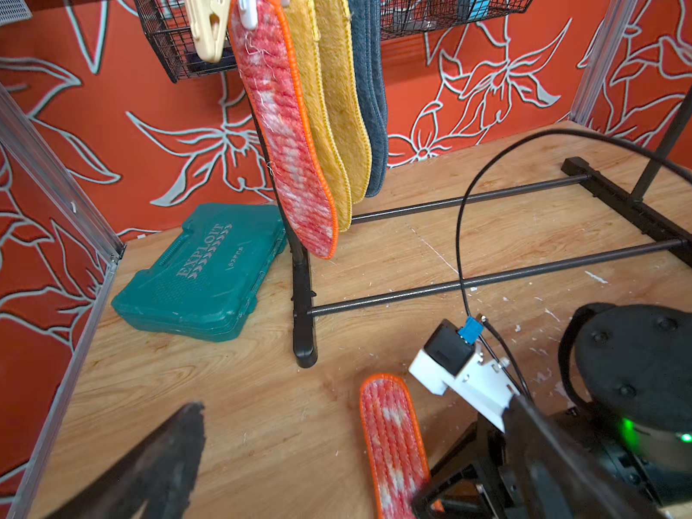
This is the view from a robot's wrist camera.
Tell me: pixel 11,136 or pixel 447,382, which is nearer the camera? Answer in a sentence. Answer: Looking at pixel 11,136 and pixel 447,382, what sits nearer the lens is pixel 447,382.
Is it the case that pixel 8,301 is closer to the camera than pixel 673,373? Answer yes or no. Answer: no
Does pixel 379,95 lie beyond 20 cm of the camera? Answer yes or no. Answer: yes
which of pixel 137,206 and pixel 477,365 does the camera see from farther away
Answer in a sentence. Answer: Given pixel 137,206 and pixel 477,365, the farther one from the lens is pixel 137,206.
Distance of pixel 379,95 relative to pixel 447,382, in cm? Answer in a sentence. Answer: Going straight from pixel 447,382 to pixel 379,95 covers 28.1 cm.
